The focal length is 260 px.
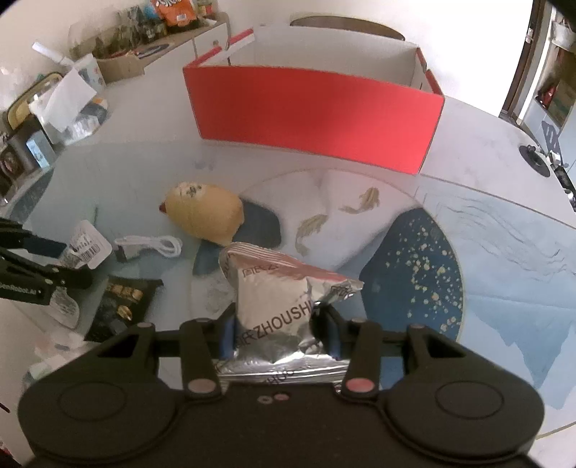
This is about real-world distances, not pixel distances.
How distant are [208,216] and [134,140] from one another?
0.815 feet

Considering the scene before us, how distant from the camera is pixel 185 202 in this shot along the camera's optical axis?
0.198 meters

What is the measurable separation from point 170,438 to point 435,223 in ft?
0.856

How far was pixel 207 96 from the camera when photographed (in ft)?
0.815

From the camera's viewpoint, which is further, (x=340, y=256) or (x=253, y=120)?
(x=253, y=120)

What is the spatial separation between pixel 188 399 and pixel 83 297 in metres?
0.228

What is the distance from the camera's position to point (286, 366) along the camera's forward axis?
107 millimetres

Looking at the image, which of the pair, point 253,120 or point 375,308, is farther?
point 253,120

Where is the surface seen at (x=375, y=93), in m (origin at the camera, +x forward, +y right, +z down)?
(0.194, 0.082, -0.135)

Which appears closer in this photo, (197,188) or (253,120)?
(197,188)

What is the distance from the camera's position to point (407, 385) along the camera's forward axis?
5.5cm

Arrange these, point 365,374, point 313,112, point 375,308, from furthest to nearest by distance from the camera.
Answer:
point 313,112, point 375,308, point 365,374

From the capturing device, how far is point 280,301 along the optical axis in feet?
0.367

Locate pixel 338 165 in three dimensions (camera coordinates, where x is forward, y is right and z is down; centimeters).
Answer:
(27.1, 6.1, -8.9)

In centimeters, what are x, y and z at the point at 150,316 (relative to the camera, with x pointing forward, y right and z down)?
(19.7, -10.5, 5.3)

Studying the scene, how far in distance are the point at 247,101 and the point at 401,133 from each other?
0.155 metres

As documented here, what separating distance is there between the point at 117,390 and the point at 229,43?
386mm

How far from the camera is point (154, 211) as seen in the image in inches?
10.01

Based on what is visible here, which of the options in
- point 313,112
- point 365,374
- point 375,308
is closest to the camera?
point 365,374

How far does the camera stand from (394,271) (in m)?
0.206

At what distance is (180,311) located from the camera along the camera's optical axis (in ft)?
0.649

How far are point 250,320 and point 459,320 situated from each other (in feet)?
0.572

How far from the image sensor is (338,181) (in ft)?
0.848
